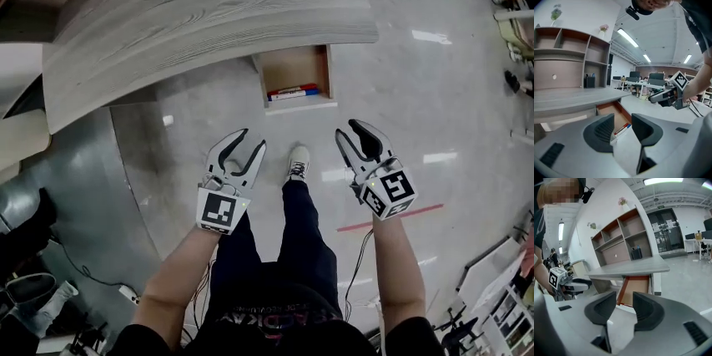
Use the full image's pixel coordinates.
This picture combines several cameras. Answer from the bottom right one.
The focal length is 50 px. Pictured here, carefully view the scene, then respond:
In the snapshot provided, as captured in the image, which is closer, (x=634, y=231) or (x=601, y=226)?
(x=634, y=231)

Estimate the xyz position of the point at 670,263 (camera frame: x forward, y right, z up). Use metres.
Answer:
(1.619, 1.847, 0.150)

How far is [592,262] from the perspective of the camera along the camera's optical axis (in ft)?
4.112

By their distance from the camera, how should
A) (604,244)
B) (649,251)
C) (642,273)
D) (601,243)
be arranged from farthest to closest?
1. (601,243)
2. (604,244)
3. (649,251)
4. (642,273)

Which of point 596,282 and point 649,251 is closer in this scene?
point 649,251

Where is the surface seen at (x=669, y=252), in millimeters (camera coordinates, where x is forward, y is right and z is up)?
(2020, 2260, 720)

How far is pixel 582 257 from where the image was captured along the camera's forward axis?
1.524 m

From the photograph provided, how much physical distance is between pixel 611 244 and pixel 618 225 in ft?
0.943

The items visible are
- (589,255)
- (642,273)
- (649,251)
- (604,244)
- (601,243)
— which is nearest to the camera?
(642,273)

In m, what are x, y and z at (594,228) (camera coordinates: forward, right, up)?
(0.711, -0.496, 0.666)

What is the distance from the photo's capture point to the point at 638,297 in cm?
8.5

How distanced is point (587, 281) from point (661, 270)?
34.9 cm

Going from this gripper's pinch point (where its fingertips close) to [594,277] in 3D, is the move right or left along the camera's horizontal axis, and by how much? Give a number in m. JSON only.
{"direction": "left", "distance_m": 0.357}

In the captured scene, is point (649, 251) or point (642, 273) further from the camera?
point (649, 251)

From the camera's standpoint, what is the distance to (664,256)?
208.9 cm

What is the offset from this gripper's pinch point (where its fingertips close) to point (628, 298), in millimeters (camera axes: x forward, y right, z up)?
(190, 39, -142)

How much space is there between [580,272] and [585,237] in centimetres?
90.9

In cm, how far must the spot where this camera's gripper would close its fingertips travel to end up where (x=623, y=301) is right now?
24.3

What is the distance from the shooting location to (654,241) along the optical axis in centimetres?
52.1

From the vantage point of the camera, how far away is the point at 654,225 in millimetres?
1954

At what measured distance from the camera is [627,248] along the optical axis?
579mm

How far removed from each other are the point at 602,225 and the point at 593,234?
0.307 metres

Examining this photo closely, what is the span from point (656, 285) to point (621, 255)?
74.6 centimetres

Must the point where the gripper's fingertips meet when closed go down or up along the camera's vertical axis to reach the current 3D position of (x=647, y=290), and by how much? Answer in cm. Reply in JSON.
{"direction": "down", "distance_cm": 8.9}

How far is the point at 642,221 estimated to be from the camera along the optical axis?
0.405 metres

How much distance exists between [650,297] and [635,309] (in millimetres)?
52

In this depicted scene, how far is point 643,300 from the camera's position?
2.80 inches
